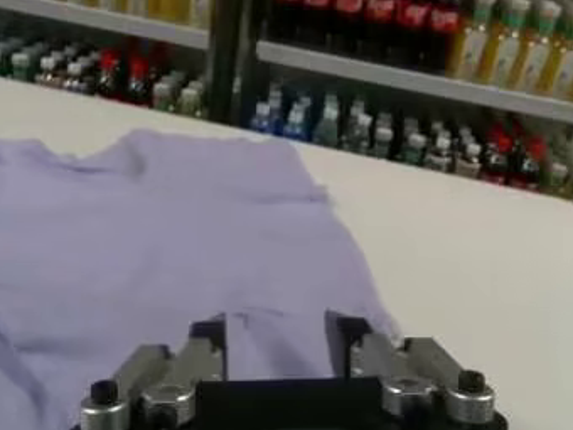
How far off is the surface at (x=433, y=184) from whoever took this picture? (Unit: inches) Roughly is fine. 21
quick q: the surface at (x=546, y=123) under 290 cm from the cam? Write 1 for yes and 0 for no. 1
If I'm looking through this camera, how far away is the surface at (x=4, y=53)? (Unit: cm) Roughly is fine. 142
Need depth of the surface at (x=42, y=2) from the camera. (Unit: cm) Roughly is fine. 129
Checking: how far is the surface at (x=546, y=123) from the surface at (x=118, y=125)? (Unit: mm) 1394
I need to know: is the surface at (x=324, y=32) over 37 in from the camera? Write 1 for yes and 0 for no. 1
